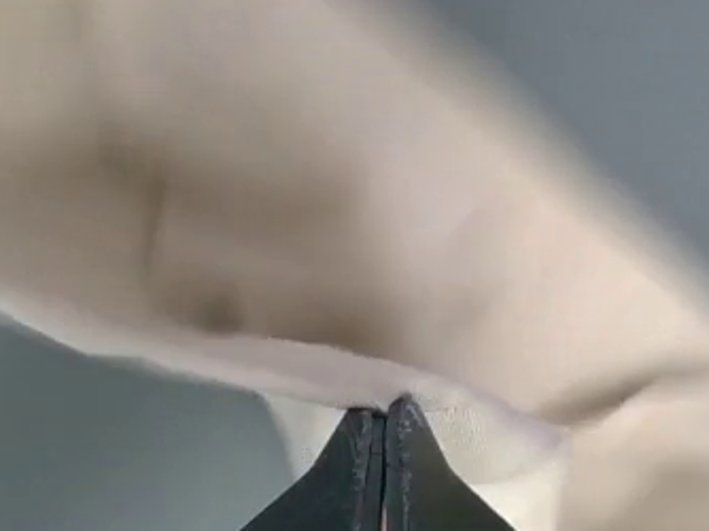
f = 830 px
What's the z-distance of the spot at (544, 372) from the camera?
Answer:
Maybe 14.2 inches.
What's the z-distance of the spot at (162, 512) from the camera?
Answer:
Maybe 12.7 inches.
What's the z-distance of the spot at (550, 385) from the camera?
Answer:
Maybe 14.3 inches.
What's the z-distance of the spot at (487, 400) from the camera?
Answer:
Maybe 13.9 inches.
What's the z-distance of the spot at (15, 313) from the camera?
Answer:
Maybe 11.7 inches.
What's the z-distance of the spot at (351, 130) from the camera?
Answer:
Maybe 12.9 inches.
